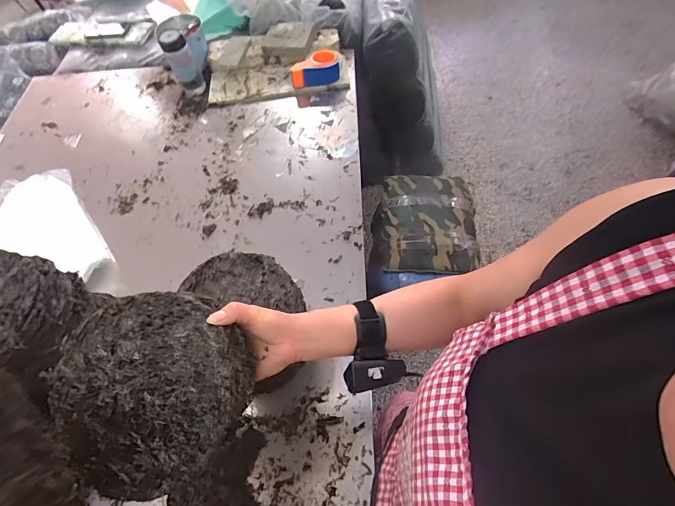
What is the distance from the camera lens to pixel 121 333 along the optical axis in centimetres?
41.0

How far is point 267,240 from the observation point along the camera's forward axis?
909mm

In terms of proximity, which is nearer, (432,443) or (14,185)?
(432,443)

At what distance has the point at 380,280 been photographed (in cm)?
103.2

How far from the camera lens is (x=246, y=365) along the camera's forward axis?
1.363ft

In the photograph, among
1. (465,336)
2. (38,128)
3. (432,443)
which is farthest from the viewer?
(38,128)

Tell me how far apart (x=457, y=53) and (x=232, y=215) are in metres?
1.90

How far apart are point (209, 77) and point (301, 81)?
1.044 ft

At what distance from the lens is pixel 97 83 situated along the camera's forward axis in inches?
50.87

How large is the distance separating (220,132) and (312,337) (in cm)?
88.8

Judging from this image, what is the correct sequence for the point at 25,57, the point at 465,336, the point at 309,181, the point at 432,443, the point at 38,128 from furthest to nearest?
the point at 25,57, the point at 38,128, the point at 309,181, the point at 465,336, the point at 432,443

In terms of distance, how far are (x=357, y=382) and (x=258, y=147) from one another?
813mm

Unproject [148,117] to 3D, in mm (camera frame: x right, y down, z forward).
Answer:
(-589, -424, 1185)

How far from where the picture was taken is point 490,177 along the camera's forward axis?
1775 mm

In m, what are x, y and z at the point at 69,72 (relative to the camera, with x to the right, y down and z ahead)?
(-0.935, -0.630, 1.328)

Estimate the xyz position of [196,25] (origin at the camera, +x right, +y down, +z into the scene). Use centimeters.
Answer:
(-45.2, -72.9, 121.9)

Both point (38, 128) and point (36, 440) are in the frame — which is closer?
point (36, 440)

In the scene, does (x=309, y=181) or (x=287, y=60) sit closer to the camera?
(x=309, y=181)

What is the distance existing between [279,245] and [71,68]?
1.10 metres

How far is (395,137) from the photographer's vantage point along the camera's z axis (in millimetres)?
1559

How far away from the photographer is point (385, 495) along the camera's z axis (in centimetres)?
44.4

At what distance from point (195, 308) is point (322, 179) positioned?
2.175 feet

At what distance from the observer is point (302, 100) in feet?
3.86
